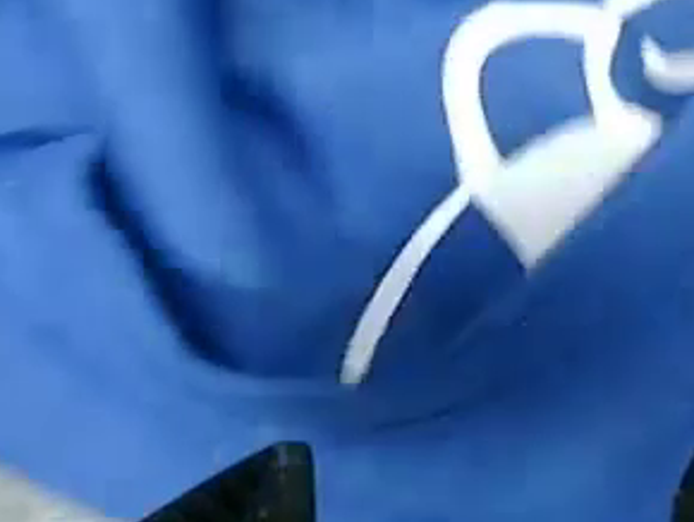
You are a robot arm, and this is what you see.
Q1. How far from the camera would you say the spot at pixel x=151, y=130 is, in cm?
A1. About 14.5 cm.

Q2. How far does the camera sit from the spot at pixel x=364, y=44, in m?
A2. 0.140 m or so.

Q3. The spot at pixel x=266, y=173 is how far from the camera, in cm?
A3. Roughly 14.9 cm.

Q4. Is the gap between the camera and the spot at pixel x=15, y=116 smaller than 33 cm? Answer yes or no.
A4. yes

